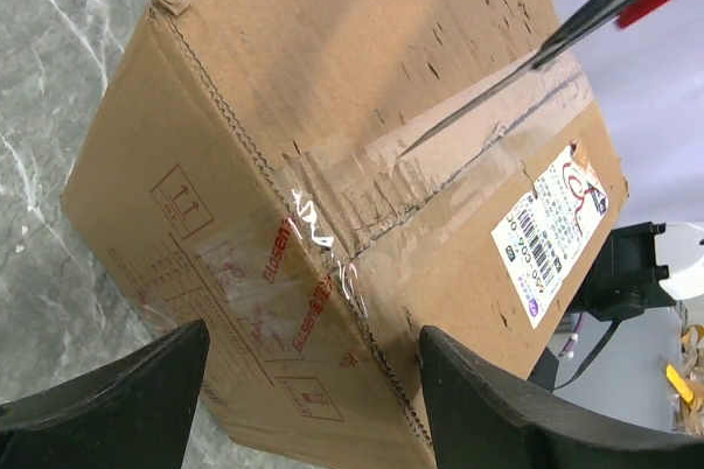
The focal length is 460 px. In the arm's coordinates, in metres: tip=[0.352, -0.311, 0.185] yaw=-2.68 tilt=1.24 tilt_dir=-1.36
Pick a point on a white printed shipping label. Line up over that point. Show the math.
White printed shipping label: at (542, 238)
Where the gripper would land: (310, 333)
Error right in the image ≈ 0.121 m
Error up in the image ≈ 0.057 m
Image right, in the arm's axes = (cos(yaw), sin(yaw)) = (cos(-2.68), sin(-2.68)) = (-0.895, -0.445)
Image up, in the arm's axes = (-sin(yaw), cos(yaw)) = (0.445, -0.895)
Move = error right · image right + error up · image up = 0.121 · (-0.895, -0.445) + 0.057 · (0.445, -0.895) = (-0.083, -0.105) m
New position = tip + move = (0.352, -0.311) + (-0.083, -0.105) = (0.269, -0.416) m
Length of the move = √((-0.083)² + (-0.105)²) = 0.134 m
Already lined up (within 0.02 m)? 0.134 ≥ 0.02, so no
